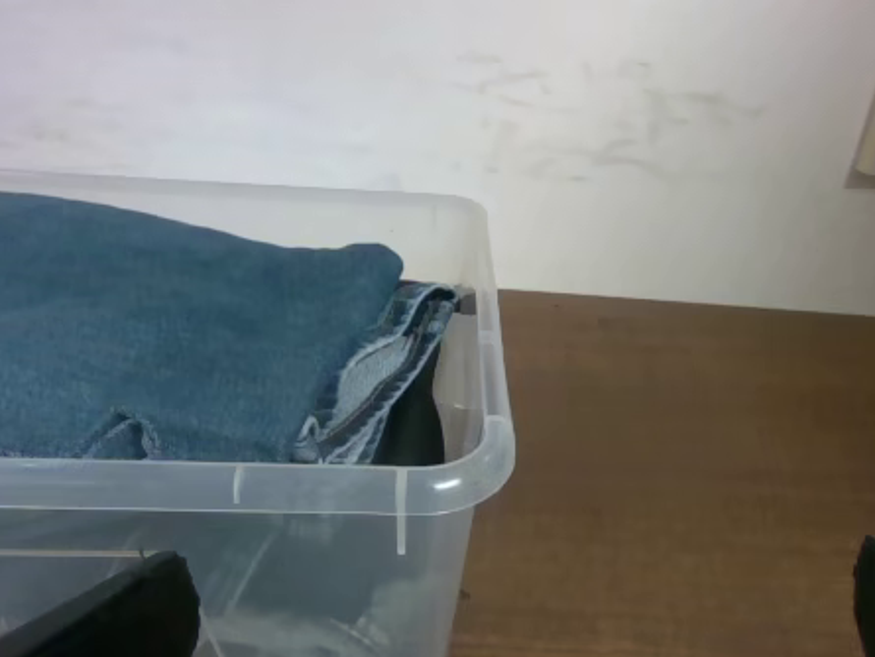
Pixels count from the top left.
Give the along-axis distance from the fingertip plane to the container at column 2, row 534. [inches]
2.6 inches along the approach axis.
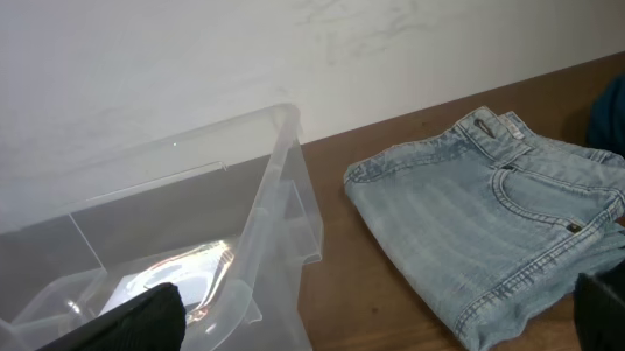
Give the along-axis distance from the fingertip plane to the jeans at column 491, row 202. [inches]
8.6 inches along the approach axis.
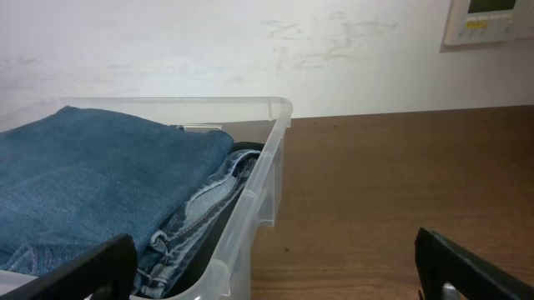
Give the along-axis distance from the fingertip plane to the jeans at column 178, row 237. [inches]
3.4 inches along the approach axis.
